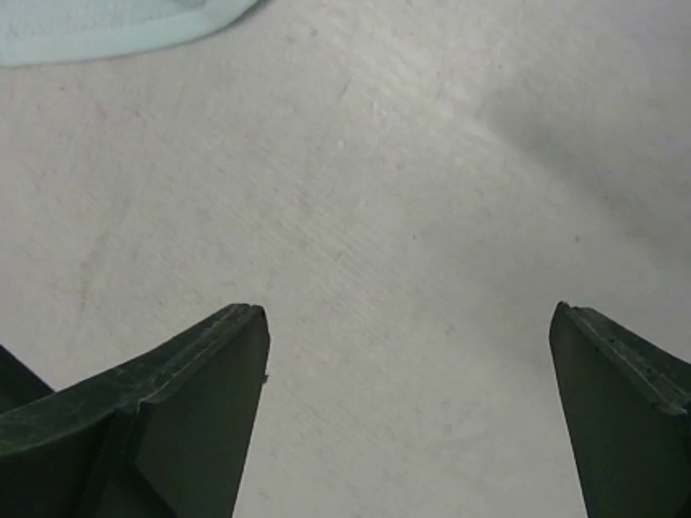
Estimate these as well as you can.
Prompt: In terms of distance from the camera, does the spot at (524, 62) exceed the spot at (664, 512)?
Options: No | Yes
Response: Yes

Prompt: need distance the spot at (493, 315) to the spot at (608, 281)
Options: 26 millimeters | 48 millimeters | 87 millimeters
Response: 48 millimeters

Prompt: distance from camera to the spot at (371, 93)?
Options: 459 millimeters | 237 millimeters | 890 millimeters
Response: 237 millimeters

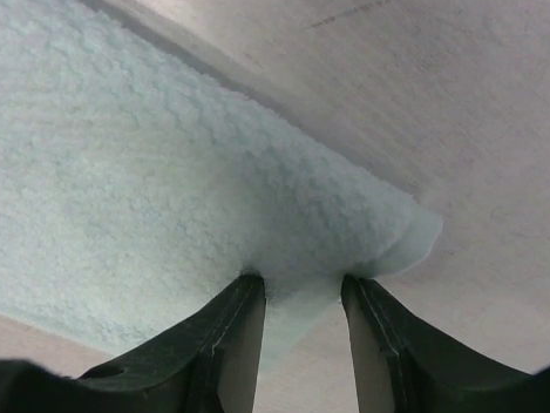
Prompt: need distance the spot at (532, 317) to the spot at (269, 185)
Options: 111 millimeters | 52 millimeters
Response: 111 millimeters

Prompt: distance from camera to the spot at (532, 317)?
Options: 161 millimeters | 97 millimeters
Response: 161 millimeters

